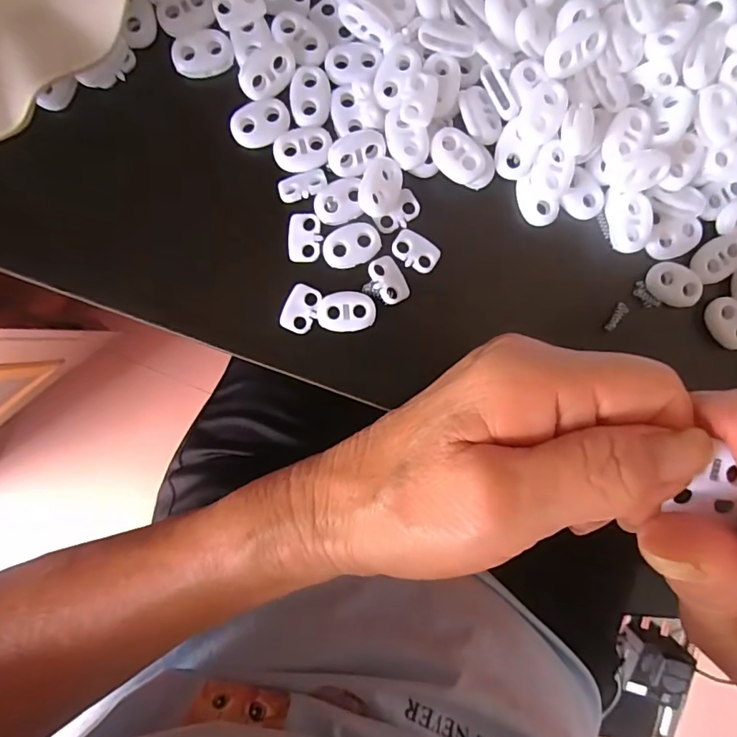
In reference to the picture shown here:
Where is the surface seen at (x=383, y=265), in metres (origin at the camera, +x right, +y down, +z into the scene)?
(0.006, -0.041, 0.197)

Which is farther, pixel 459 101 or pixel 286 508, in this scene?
pixel 459 101

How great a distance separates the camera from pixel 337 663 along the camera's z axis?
0.854 feet

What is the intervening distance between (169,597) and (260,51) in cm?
19.5

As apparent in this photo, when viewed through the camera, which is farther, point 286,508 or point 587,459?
point 286,508

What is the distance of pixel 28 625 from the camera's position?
0.173 m

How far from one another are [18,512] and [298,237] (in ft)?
3.956

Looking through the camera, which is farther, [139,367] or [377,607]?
[139,367]

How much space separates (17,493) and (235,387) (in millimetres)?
938

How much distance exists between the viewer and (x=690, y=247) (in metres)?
0.199

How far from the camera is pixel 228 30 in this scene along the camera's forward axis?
0.186 meters

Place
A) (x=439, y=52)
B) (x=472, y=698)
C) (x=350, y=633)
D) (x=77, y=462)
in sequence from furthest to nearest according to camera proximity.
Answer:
(x=77, y=462) → (x=350, y=633) → (x=472, y=698) → (x=439, y=52)

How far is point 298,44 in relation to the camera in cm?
18.8

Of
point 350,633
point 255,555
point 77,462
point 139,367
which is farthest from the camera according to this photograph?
point 77,462

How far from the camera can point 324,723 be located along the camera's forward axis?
0.222 metres

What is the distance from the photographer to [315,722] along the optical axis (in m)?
0.223

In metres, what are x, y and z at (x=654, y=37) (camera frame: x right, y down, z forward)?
(0.104, -0.120, 0.178)

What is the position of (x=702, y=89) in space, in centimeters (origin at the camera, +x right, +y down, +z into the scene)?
(12.3, -10.3, 18.1)

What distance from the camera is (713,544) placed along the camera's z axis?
11.8 centimetres

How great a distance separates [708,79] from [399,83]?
4.49 inches

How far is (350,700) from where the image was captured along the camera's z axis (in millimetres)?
234

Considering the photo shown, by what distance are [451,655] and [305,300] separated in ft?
0.620

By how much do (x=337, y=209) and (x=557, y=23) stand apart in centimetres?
10.3
